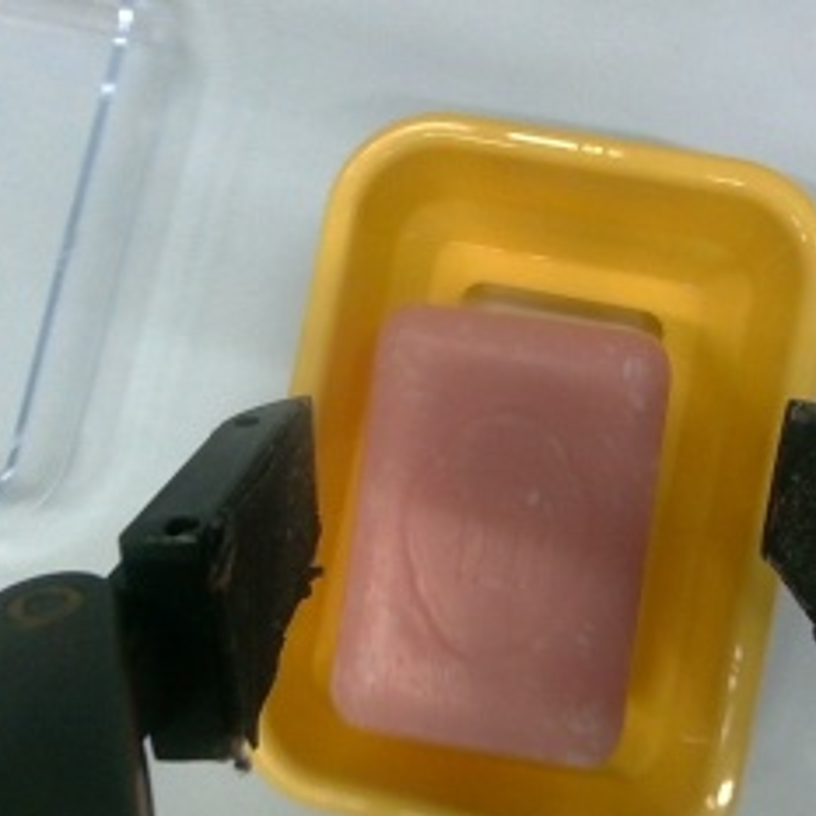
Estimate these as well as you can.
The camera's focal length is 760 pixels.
The pink soap bar width in cm?
Answer:
My estimate is 5.0 centimeters.
Tell me how long the pink soap bar is, end to end. Answer in cm.
Answer:
My estimate is 7.5 centimeters.
Between the pink soap bar and the yellow soap dish, which is nearer the lens?
Answer:
I'd say the pink soap bar.
